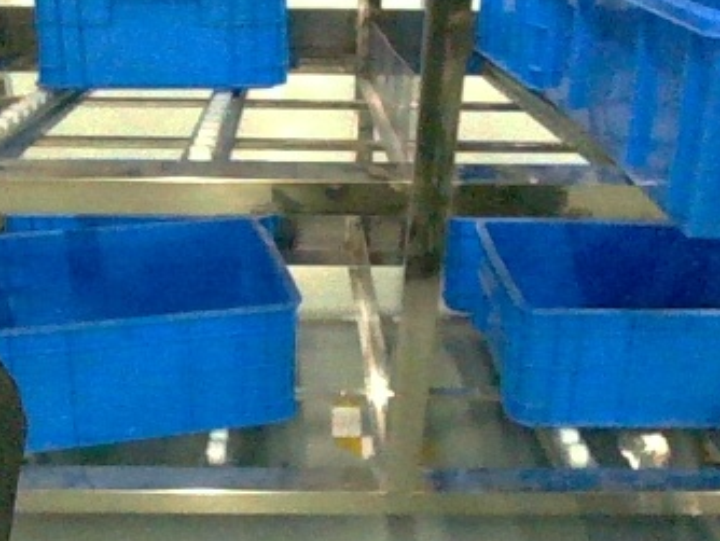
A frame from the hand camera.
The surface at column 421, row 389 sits 94 centimeters from the camera.
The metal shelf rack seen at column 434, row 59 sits 73 centimeters from the camera.
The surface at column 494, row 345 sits 122 centimeters from the camera.
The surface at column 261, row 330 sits 106 centimeters from the camera.
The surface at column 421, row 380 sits 93 centimeters from the camera.
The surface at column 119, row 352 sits 101 centimeters from the camera.
